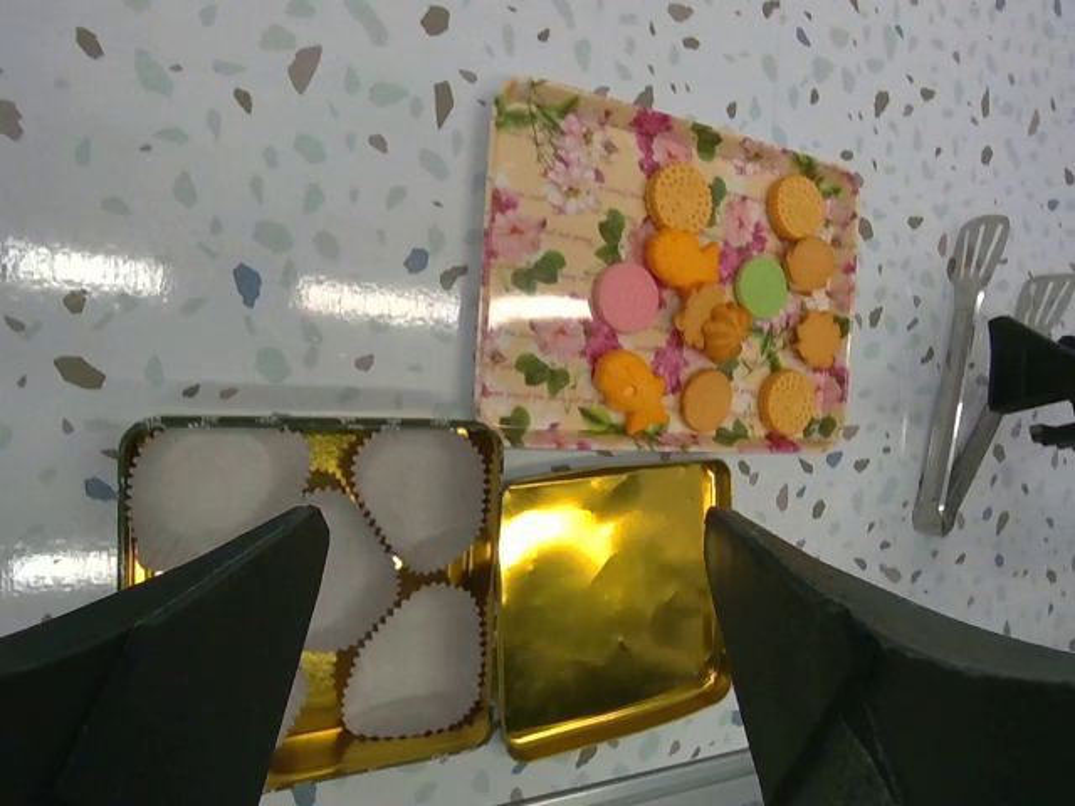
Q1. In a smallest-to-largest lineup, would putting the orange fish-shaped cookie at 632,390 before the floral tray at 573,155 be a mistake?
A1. No

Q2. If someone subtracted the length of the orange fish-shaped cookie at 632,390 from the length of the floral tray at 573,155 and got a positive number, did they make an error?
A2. No

